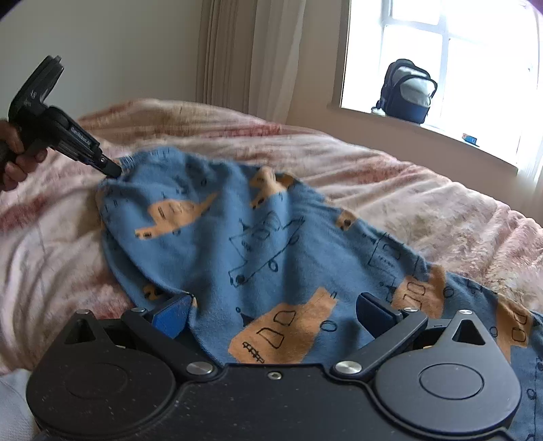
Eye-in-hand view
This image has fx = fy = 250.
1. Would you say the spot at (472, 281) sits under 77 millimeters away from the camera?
no
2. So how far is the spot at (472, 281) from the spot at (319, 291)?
126 millimeters
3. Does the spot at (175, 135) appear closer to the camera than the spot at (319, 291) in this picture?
no
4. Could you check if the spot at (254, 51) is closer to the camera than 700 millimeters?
no
